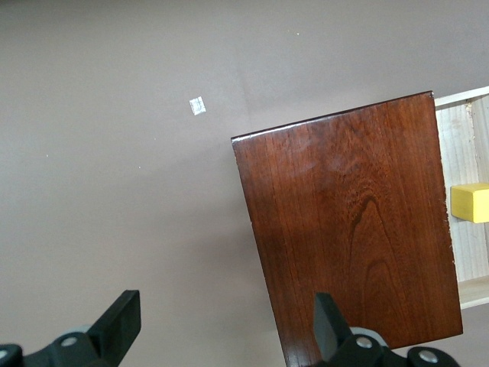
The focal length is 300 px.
Operator: How far off is the block at pixel (471, 196) from the hand's fingertips? No need to be exact.
Robot: Looks like 44 centimetres.
